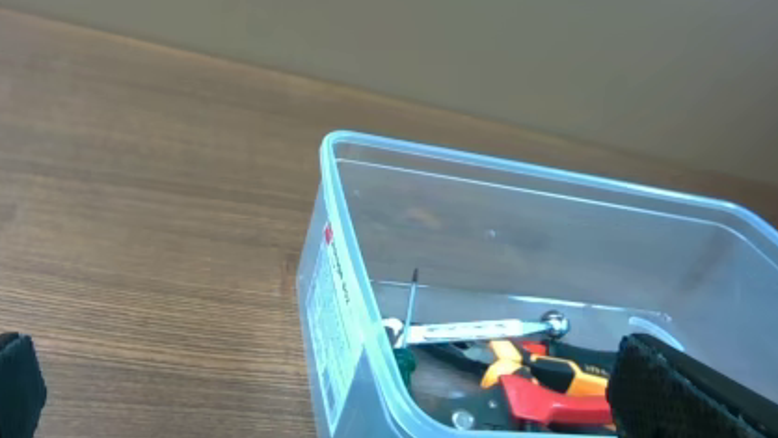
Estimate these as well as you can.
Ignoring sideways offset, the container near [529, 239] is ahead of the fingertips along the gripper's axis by 248 mm.
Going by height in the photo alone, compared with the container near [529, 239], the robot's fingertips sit lower.
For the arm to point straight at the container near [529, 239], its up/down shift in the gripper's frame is 148 mm down.
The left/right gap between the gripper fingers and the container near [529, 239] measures 126 mm to the right.
